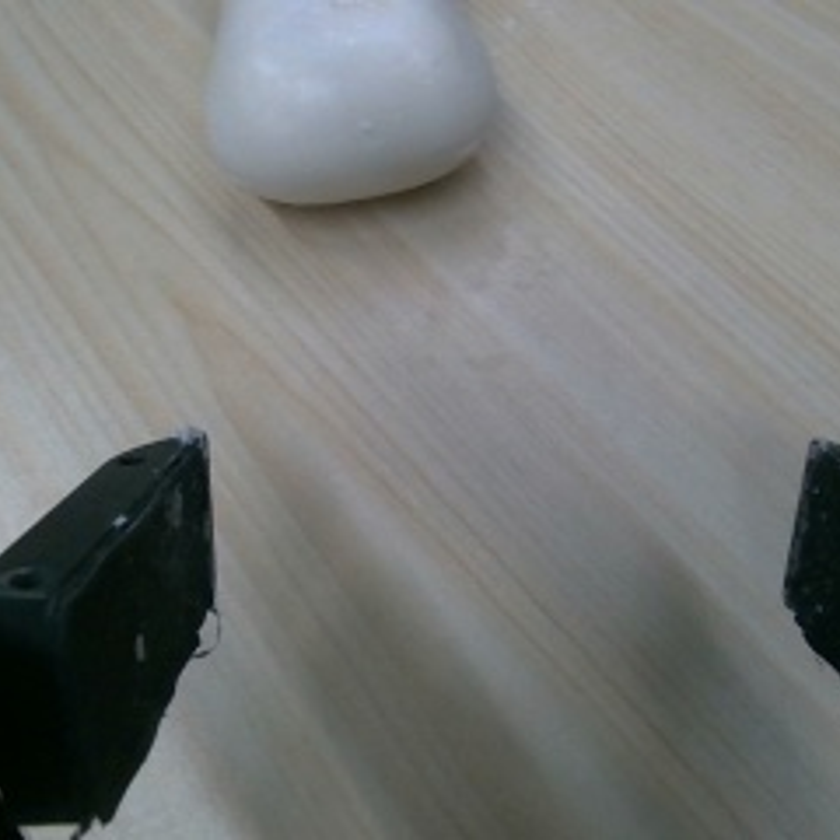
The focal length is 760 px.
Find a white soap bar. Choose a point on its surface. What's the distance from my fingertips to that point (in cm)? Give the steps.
Where the fingertips would meet: at (485, 463), depth ≈ 11.2 cm
White soap bar: at (351, 96), depth ≈ 12.7 cm
Ahead = object depth − fingertip depth = 12.7 − 11.2 = 1.5 cm
Right of the fingertips ≈ -2.1 cm
Down from the fingertips ≈ -6.1 cm
Straight-line distance = √(ahead² + right² + down²) = √(1.5² + (-2.1)² + (-6.1)²) = 6.6 cm
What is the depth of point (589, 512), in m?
0.127
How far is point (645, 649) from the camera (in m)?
0.120
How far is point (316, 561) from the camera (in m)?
0.126
